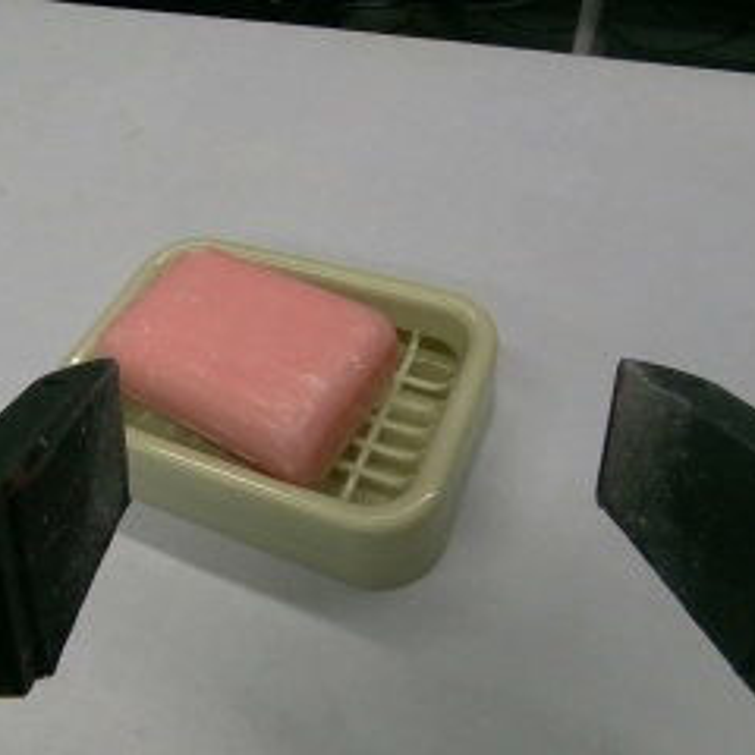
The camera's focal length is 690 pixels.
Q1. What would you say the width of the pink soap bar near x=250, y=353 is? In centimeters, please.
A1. 5.2 centimeters.

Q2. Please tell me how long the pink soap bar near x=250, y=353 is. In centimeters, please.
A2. 7.6 centimeters.

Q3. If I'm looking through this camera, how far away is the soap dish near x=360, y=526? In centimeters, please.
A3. 16.6 centimeters.

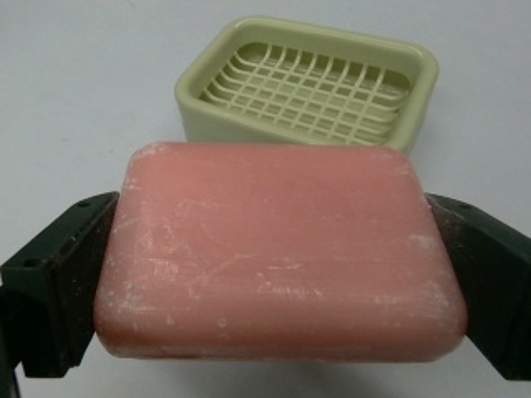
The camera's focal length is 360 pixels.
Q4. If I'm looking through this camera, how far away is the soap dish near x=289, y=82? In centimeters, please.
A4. 20.6 centimeters.

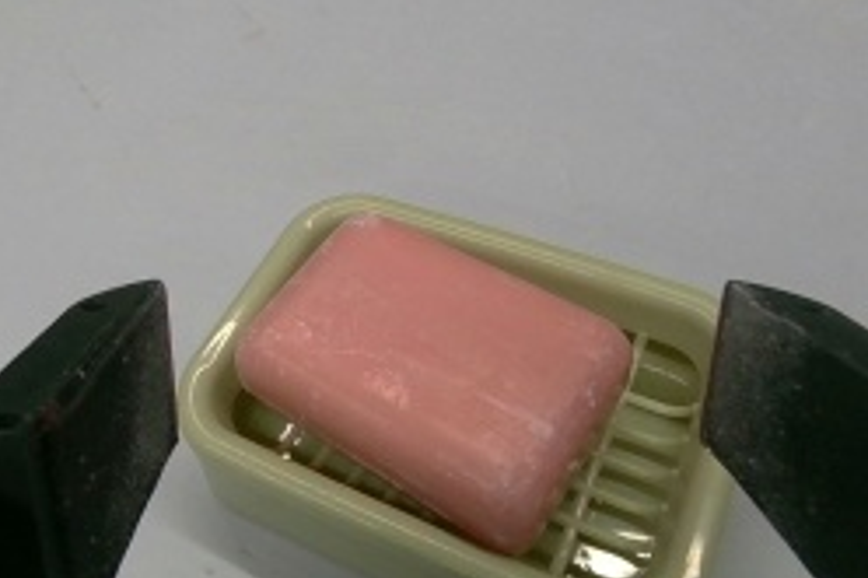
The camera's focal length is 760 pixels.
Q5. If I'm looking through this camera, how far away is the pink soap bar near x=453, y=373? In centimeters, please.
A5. 16.0 centimeters.

